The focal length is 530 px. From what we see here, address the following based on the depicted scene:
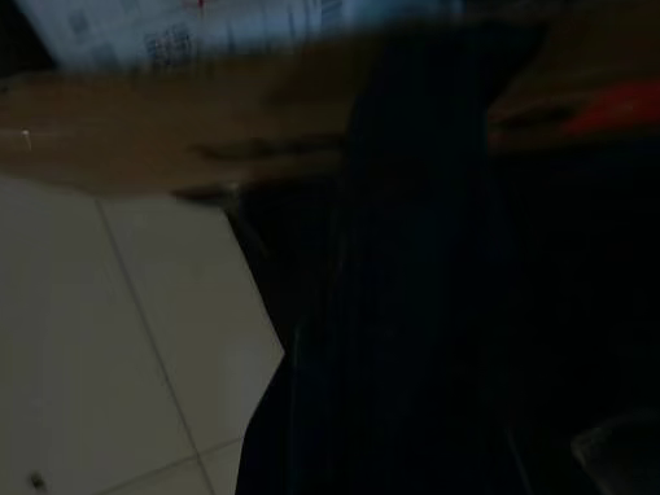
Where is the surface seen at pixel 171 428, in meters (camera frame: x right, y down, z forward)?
(-0.256, 0.292, 0.839)

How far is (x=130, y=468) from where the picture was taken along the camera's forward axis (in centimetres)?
84.2

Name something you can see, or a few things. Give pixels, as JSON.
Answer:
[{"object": "brown box wall", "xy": [121, 139]}]

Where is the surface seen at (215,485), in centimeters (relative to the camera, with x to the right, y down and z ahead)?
(-18.2, 37.9, 83.1)

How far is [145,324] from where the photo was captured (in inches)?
33.57

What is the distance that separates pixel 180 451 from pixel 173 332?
0.191m

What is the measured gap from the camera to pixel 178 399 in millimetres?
841

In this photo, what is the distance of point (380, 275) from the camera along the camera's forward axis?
2.64 inches

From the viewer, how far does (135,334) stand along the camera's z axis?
85.3cm

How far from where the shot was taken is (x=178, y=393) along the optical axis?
2.760 ft

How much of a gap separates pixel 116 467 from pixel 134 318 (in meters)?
0.244

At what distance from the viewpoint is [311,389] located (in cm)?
6.8

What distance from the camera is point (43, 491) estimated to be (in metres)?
0.850
